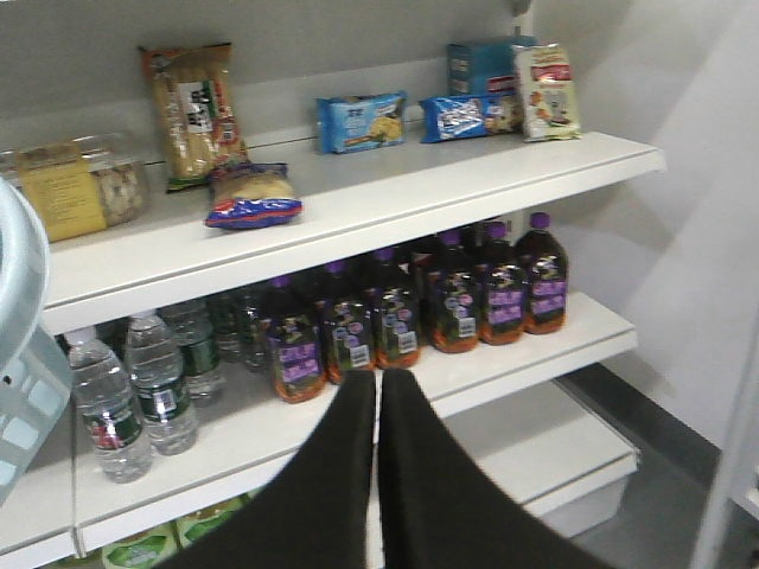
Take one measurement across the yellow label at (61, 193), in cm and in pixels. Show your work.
Physical span ≈ 11.7 cm
Opposite edges: (49, 145), (72, 236)
Apparent span = √((72 − 49)² + (236 − 145)²) = 94 px
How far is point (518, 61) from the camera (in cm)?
92.3
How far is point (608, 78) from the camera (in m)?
1.10
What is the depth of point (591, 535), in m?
1.15
